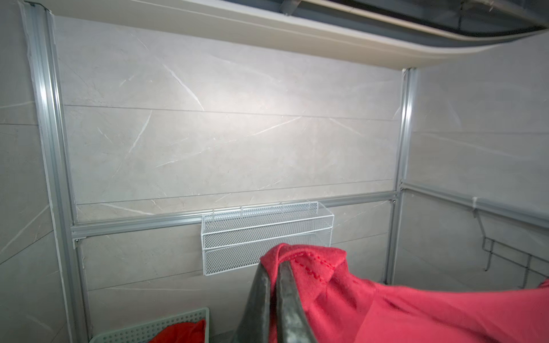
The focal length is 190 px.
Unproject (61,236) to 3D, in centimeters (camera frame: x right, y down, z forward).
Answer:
(-56.3, 17.7, 50.6)

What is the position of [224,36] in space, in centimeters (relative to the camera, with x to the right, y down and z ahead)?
(-14.2, -34.8, 55.5)

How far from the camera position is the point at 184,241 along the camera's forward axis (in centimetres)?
64.1

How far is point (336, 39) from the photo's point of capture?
0.57m

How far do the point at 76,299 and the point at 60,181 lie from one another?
32.5 cm

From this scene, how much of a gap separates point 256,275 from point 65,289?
76.5 centimetres

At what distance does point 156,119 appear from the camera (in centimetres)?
56.2

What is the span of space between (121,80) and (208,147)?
0.917ft

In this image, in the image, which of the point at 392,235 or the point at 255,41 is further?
the point at 392,235

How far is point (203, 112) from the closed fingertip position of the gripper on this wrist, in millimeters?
586

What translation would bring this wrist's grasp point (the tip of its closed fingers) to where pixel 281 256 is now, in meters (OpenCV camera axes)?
(0.005, -0.006, 0.006)

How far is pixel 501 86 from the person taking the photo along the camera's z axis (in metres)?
0.56

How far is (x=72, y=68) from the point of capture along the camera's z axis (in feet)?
1.60

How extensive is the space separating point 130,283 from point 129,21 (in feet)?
2.34

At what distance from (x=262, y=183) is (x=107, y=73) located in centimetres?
52.6

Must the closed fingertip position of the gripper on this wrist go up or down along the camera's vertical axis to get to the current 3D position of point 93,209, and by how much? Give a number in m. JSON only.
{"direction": "down", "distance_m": 0.068}

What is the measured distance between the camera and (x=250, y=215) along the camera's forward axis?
672 mm

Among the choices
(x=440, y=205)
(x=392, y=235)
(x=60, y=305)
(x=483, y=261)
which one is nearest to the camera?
(x=60, y=305)

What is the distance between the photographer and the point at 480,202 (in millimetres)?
607

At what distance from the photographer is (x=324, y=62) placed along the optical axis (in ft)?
2.28

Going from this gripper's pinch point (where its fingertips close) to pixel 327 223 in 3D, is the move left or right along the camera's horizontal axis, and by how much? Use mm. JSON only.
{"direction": "right", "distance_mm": 187}

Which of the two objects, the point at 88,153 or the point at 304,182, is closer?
the point at 88,153

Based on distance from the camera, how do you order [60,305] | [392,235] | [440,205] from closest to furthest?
[60,305], [440,205], [392,235]

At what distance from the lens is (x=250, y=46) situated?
612 millimetres

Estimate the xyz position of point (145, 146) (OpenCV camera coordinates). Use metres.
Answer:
(-0.378, -0.050, 0.564)

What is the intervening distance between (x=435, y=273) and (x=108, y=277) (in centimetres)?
116.9

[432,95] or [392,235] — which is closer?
[432,95]
